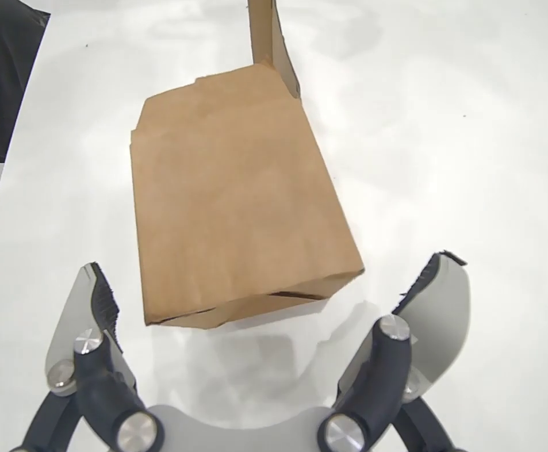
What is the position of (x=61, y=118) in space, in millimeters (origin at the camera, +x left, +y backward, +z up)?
(205, -249, 104)

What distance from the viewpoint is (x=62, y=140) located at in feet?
0.78

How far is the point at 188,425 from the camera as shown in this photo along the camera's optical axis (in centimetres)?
5.6

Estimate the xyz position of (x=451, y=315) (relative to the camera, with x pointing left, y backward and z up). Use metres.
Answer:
(-0.049, -0.077, -0.025)

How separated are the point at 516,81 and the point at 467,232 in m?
0.15

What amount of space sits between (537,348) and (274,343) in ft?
0.51

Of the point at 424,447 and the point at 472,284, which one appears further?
the point at 472,284

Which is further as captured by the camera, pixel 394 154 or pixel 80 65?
pixel 80 65

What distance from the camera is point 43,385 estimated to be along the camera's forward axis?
160 mm

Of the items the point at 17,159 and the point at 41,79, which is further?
the point at 41,79

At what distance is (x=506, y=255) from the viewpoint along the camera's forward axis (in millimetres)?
175

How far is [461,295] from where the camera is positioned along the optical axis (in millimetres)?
81

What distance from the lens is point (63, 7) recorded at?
1.047 feet

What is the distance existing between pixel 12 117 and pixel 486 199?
63.1cm

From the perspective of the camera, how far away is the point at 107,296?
9.9cm

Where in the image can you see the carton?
(232, 202)

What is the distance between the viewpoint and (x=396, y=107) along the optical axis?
0.732ft

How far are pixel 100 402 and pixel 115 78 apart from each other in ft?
0.98
